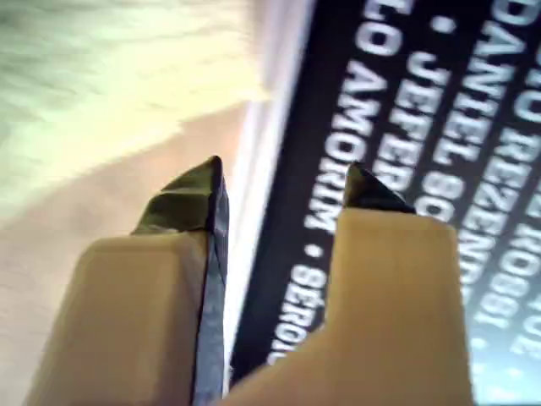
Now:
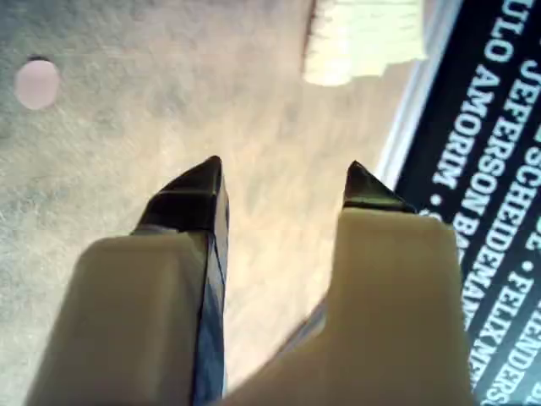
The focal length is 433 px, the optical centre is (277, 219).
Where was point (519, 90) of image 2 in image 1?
[407, 96]
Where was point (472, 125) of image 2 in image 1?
[353, 148]
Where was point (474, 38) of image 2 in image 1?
[339, 22]
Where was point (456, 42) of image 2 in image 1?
[313, 30]
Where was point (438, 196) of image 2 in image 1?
[315, 246]
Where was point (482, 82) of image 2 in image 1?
[356, 86]
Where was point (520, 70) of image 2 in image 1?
[406, 67]
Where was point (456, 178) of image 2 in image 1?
[334, 219]
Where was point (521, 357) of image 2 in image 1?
out of view
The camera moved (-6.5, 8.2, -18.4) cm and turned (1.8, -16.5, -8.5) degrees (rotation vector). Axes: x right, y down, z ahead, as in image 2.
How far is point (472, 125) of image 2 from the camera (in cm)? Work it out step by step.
In image 1: (353, 148)
Lens distortion: small
Without the rotation = (353, 148) rotated by (-1.8, 16.5, 8.5) degrees = (501, 178)
Parallax in y = 178 - 125 = 53 px
Pixels from centre = 178 - 219 = -41 px
Depth = (focal length × move down - pixels from centre × move ahead) / parallax = (433 × 8.2 - (-41) × (-18.4)) / 53 = (3550.6 - 754.4) / 53 = 2796.2 / 53 = 52.8 cm
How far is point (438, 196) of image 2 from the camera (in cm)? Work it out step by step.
In image 1: (315, 246)
Lens distortion: small
Without the rotation = (315, 246) rotated by (-1.8, 16.5, 8.5) degrees = (442, 278)
Parallax in y = 278 - 196 = 82 px
Pixels from centre = 278 - 219 = 59 px
Depth = (focal length × move down - pixels from centre × move ahead) / parallax = (433 × 8.2 - 59 × (-18.4)) / 82 = (3550.6 - (-1085.6)) / 82 = 4636.2 / 82 = 56.5 cm
